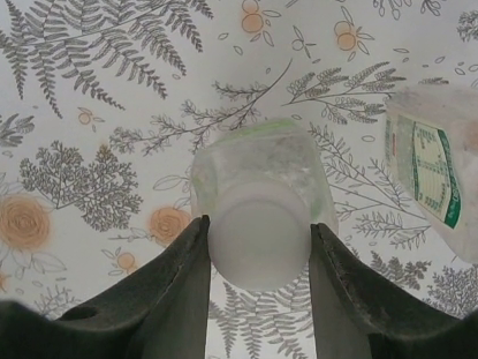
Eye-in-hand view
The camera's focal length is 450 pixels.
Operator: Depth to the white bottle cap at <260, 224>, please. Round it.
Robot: Looks like 0.13 metres.
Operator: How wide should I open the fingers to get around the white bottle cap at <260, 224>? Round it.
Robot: Around 0.03 metres across.
